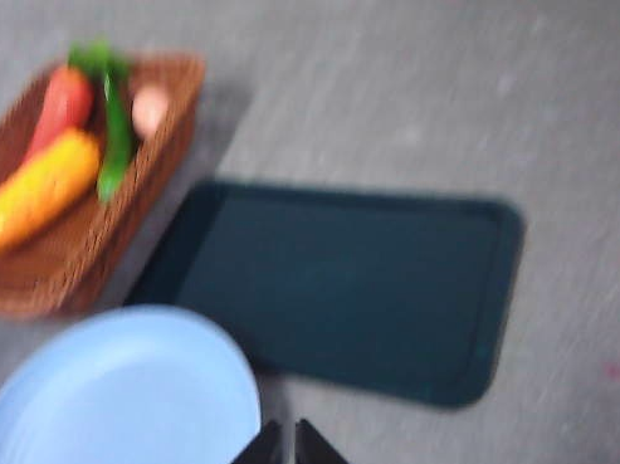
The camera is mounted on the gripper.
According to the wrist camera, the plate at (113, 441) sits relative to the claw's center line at 14.8 cm down.
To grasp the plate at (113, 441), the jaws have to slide left.
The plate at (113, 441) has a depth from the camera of 37.0 cm.
